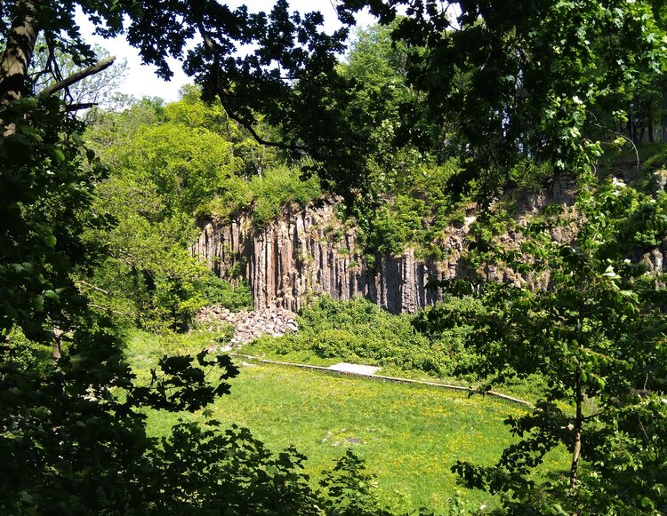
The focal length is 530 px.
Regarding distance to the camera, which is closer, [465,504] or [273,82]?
[273,82]

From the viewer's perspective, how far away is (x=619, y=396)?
241 inches

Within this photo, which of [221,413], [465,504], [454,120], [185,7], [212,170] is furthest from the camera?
[212,170]

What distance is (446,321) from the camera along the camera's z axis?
6773mm

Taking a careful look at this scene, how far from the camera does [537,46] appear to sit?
3.59 m

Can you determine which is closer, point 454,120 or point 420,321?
point 454,120

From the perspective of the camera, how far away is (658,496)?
5871 millimetres

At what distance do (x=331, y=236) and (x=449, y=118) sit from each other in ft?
85.6

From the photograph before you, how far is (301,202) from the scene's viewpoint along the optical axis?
31.4m

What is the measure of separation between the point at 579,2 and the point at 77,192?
17.3ft

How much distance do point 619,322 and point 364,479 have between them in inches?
167

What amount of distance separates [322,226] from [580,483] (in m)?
25.1

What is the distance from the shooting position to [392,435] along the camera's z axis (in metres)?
16.0

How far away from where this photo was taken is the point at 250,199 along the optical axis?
112ft

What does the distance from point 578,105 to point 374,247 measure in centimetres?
2468

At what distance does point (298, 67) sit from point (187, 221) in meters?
26.7

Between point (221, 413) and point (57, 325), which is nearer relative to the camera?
point (57, 325)

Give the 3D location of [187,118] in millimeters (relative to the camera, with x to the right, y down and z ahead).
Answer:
(-10344, -9872, 37656)

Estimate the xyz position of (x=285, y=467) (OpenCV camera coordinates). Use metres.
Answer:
(-0.52, 2.27, 5.76)

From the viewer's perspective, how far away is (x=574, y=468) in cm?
625

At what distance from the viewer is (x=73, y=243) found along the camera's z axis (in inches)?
241

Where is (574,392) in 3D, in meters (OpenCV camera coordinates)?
(3.26, 1.82, 7.19)

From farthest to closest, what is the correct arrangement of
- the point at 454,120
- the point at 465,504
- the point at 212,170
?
the point at 212,170 → the point at 465,504 → the point at 454,120
